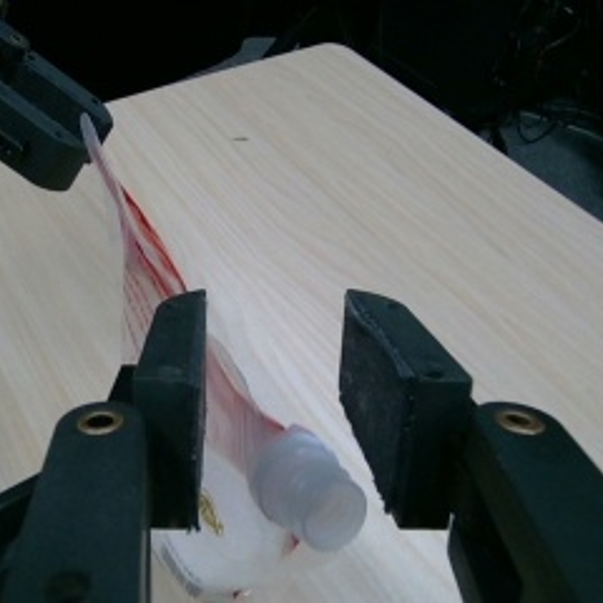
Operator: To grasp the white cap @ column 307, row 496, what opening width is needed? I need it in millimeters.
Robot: Around 24 millimeters, I'd say.
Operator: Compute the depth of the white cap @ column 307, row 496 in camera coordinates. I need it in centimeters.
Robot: About 11 centimeters from the camera.
